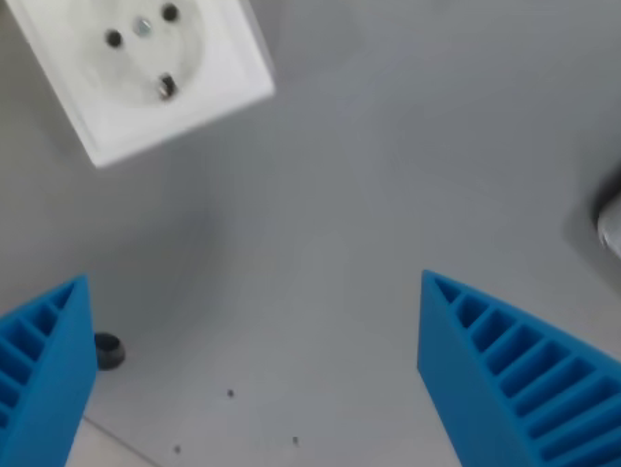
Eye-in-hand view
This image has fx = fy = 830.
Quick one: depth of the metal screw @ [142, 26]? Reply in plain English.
I'd estimate 0.250 metres.
